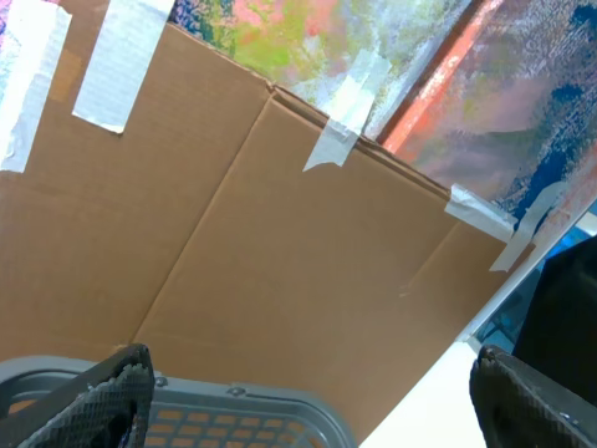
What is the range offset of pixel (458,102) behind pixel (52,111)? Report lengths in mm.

~147 mm.

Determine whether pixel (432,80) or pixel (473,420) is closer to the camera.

Pixel (432,80).

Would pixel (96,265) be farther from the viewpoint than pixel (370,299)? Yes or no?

No.

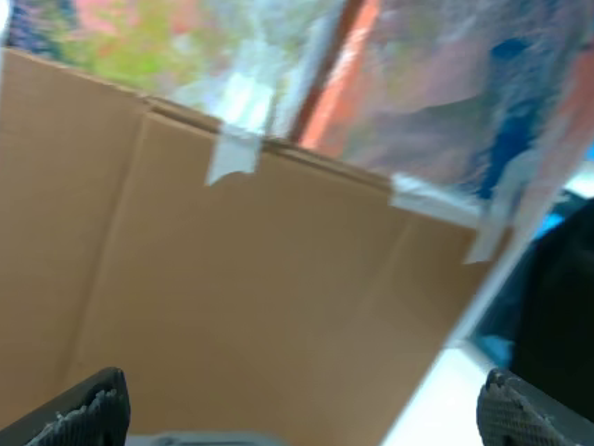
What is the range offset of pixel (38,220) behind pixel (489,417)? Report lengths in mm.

~376 mm.

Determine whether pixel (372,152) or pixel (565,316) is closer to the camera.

Pixel (372,152).

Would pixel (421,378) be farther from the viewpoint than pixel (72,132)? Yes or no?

Yes.

